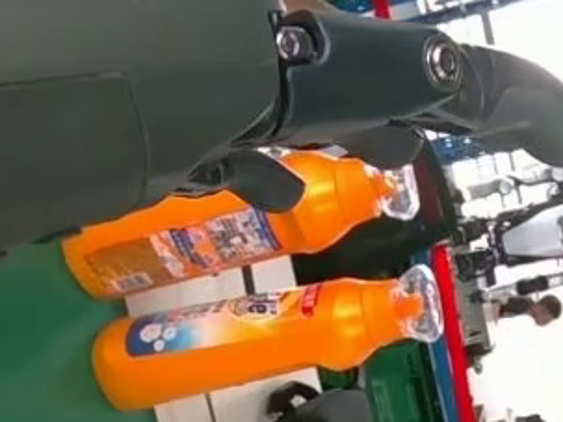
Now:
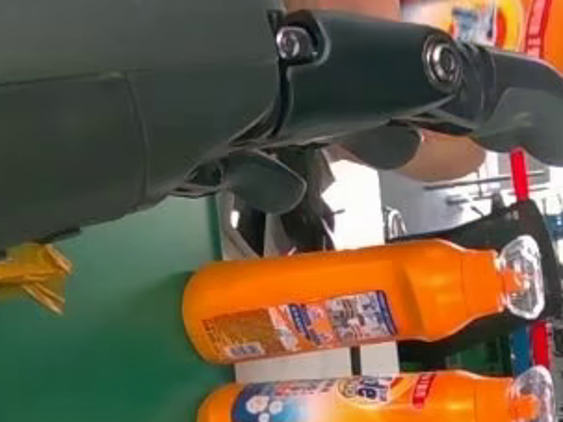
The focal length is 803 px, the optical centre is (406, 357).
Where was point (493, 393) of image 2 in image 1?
[378, 295]
